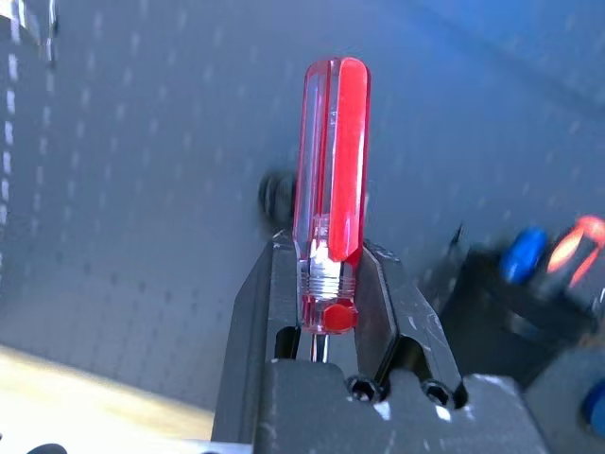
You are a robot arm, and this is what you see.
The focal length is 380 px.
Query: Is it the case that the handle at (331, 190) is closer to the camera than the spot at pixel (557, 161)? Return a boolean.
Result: true
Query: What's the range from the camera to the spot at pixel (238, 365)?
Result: 7.4 centimeters
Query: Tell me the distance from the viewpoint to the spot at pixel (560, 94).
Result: 24.1 centimeters
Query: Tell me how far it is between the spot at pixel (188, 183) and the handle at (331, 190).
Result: 19.1 centimeters
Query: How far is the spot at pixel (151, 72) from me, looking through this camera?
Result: 24.1 centimeters
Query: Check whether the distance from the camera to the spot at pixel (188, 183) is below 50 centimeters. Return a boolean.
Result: true
